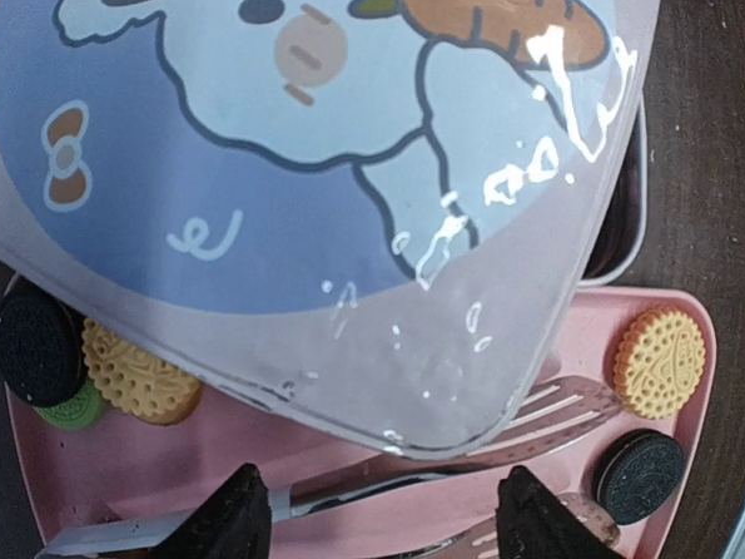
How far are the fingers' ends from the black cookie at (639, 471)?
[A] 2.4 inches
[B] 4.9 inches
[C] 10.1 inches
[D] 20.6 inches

B

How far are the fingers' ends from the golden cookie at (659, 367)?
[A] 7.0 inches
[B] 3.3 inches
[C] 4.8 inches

C

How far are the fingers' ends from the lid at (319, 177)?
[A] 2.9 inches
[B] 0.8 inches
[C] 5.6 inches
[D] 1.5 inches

A

